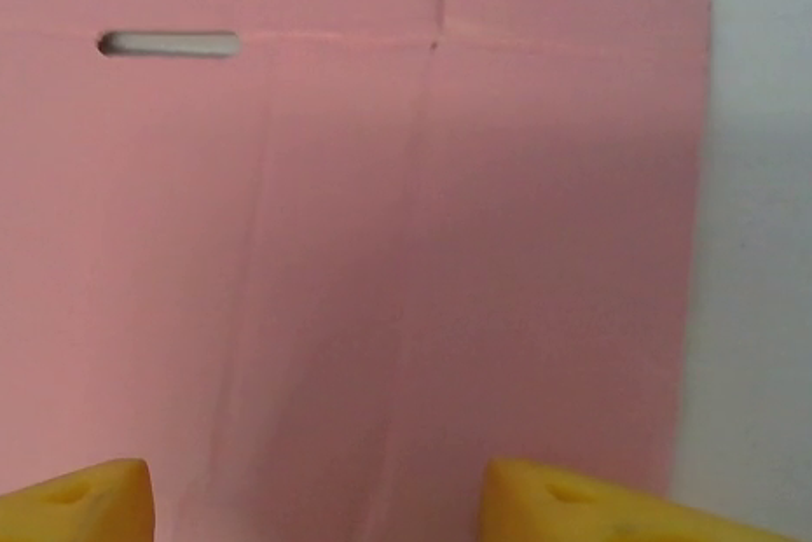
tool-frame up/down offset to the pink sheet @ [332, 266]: up 0.8 inches
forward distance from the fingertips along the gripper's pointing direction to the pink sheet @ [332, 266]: 1.0 inches
